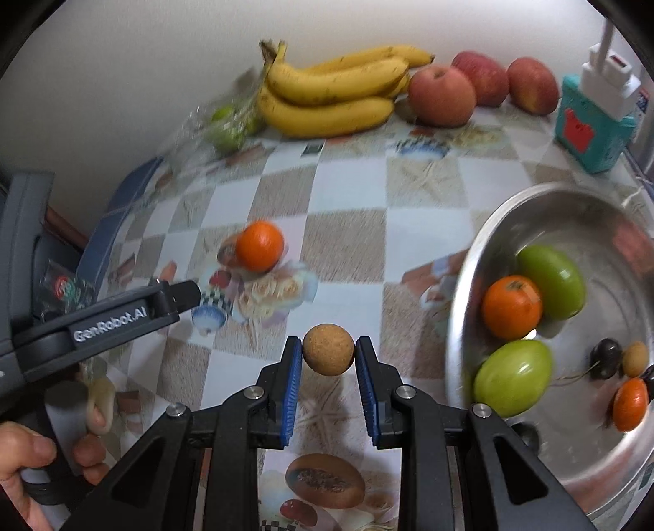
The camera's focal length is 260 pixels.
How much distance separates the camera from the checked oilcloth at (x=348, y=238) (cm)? About 19.4 cm.
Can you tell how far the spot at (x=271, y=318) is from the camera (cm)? About 18.6 cm.
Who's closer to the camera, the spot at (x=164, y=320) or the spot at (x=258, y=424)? The spot at (x=258, y=424).
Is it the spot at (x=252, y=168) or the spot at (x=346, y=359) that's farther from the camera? The spot at (x=252, y=168).
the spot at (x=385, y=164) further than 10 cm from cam Yep.
